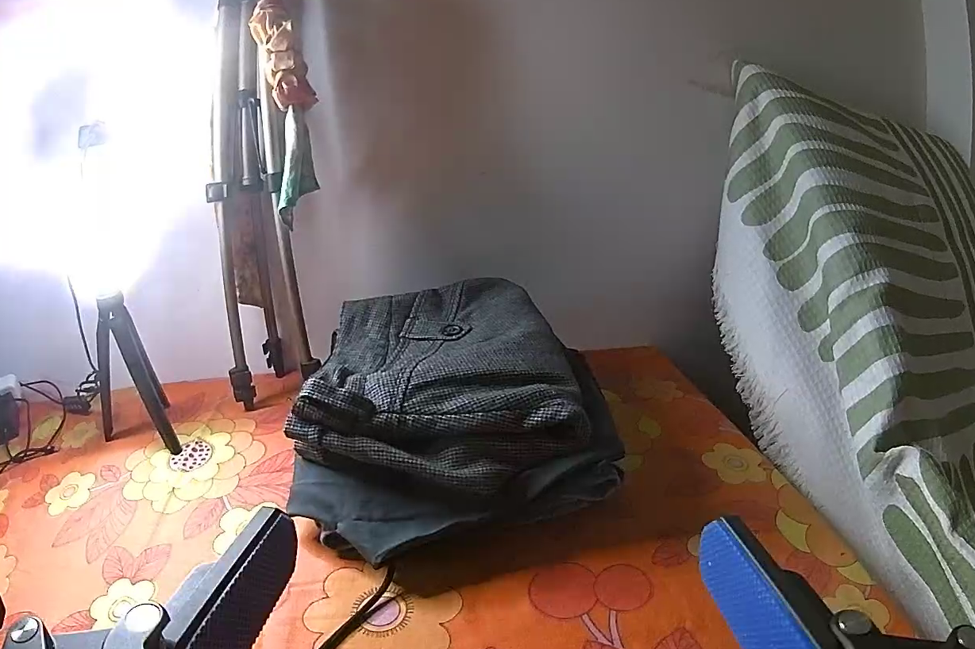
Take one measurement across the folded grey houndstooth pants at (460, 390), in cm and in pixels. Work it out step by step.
Physical span ≈ 21.5 cm
Opposite edges: (286, 422), (572, 370)
Span in pixels = √((572 − 286)² + (422 − 370)²) = 291 px
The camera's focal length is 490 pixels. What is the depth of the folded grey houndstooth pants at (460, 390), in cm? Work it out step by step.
Depth = focal length × physical span / span in pixels = 490 × 21.5 / 291 = 36.2 cm
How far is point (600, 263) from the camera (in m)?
0.590
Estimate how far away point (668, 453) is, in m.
0.450
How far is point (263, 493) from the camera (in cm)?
39.1
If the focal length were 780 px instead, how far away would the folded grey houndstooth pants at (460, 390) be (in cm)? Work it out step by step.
Depth = focal length × physical span / span in pixels = 780 × 21.5 / 291 = 57.6 cm
